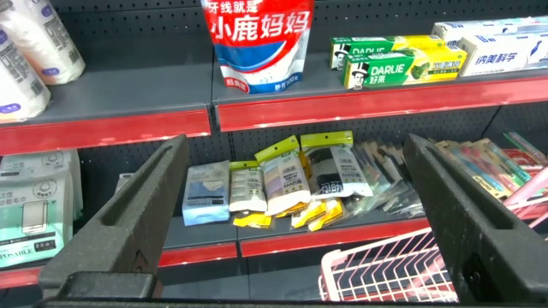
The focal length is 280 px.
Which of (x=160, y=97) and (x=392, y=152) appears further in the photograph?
(x=392, y=152)

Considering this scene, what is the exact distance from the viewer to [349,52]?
0.460 meters

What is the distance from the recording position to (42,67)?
43.9cm

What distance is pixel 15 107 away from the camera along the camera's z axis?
385 millimetres

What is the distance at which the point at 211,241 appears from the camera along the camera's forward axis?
0.708 metres

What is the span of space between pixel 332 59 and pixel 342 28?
0.261 m

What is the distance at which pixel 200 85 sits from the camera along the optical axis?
457 mm

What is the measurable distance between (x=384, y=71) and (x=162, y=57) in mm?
400

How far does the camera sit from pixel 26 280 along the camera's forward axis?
2.152 feet

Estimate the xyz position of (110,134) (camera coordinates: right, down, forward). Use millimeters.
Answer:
(-235, -26, 403)

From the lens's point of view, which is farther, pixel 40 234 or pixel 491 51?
pixel 40 234

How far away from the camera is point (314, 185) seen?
2.476ft

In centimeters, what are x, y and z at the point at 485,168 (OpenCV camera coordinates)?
(67.0, 5.2, 88.8)

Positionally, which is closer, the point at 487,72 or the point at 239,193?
the point at 487,72

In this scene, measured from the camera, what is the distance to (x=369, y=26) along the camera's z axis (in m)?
0.701

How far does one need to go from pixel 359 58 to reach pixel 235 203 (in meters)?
0.487

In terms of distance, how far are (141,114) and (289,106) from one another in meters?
0.213

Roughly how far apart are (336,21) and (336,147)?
1.108ft

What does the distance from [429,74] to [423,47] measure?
0.046 meters

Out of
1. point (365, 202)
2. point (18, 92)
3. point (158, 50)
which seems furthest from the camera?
point (365, 202)

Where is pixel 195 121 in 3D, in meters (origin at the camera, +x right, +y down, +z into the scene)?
(-0.114, -0.046, 0.412)

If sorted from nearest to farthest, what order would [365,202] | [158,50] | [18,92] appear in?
[18,92] → [158,50] → [365,202]

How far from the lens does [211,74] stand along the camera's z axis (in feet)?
1.606
